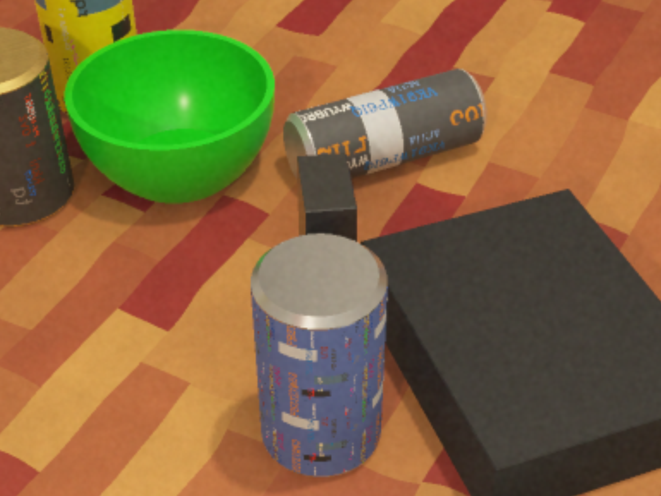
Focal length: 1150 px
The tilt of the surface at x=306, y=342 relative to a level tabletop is 90°.
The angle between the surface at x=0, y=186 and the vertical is 0°.
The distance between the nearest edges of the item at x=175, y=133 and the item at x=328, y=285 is 15.8cm.
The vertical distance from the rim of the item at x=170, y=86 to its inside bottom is 6.3cm.
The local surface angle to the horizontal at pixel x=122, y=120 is 56°.
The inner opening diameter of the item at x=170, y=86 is 12.8cm.
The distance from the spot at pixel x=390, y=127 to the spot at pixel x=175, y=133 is 16.4cm.
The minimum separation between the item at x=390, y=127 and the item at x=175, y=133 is 0.9cm.
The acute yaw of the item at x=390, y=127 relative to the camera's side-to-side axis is 24°.
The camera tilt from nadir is 48°.
